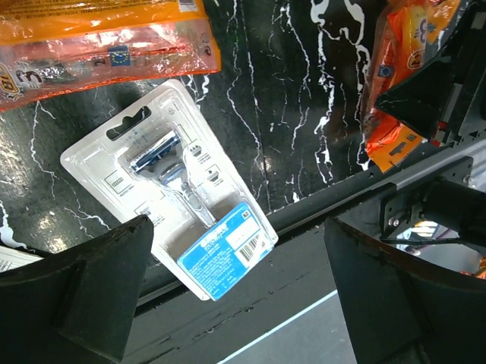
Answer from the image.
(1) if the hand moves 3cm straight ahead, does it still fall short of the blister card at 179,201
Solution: Yes
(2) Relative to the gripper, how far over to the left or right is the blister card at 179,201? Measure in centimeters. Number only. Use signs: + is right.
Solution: -5.4
